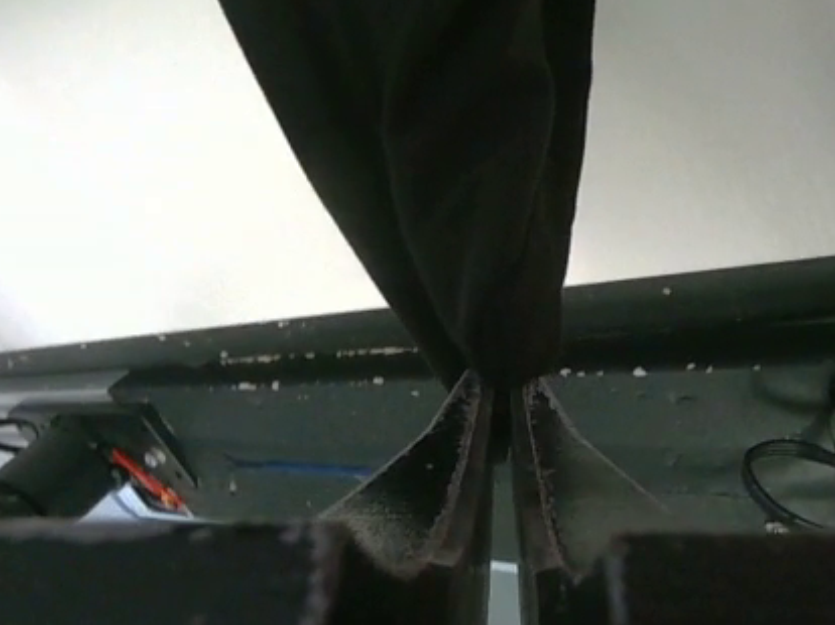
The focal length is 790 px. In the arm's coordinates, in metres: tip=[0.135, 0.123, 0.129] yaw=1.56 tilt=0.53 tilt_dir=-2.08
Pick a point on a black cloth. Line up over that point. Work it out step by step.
Black cloth: pixel (452, 63)
Going straight down, the gripper lands at: (681, 118)
Gap right in the image ≈ -0.042 m
Gap up in the image ≈ 0.031 m
Image right, in the arm's axes = (cos(yaw), sin(yaw)) = (cos(1.56), sin(1.56)) = (0.011, 1.000)
Image up, in the arm's axes = (-sin(yaw), cos(yaw)) = (-1.000, 0.011)
Move = gap right · image right + gap up · image up = -0.042 · (0.011, 1.000) + 0.031 · (-1.000, 0.011) = (-0.031, -0.042) m
New position = tip + move = (0.135, 0.123) + (-0.031, -0.042) = (0.104, 0.081) m
Length of the move = √((-0.031)² + (-0.042)²) = 0.052 m
Lined up before the move (within 0.02 m)? 0.052 ≥ 0.02, so no
